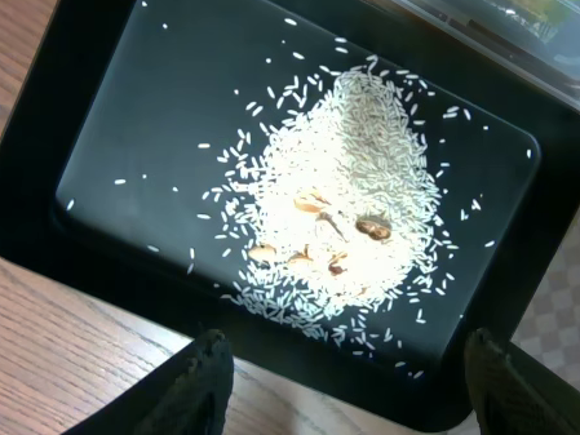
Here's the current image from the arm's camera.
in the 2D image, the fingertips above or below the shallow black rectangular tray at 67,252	below
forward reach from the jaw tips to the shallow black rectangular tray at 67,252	12.2 cm
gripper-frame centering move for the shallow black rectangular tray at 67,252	left by 15.1 cm / down by 5.2 cm
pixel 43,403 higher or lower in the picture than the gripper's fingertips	lower
